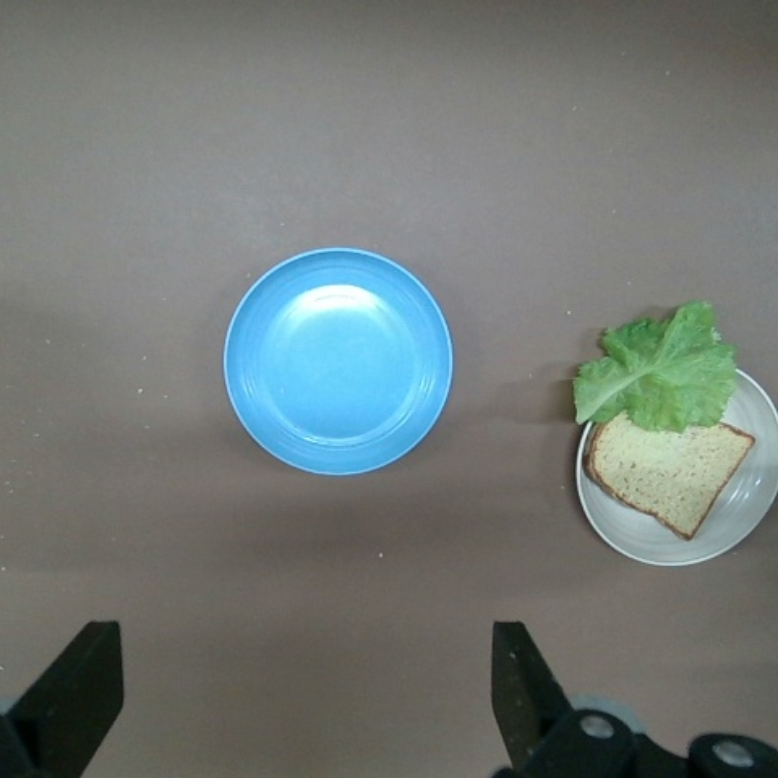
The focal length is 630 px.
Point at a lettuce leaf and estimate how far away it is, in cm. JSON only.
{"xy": [665, 371], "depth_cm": 54.7}
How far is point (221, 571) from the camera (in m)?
0.594
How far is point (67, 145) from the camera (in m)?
0.533
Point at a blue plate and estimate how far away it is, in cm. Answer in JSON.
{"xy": [337, 344], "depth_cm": 56.1}
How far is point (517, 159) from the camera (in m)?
0.553
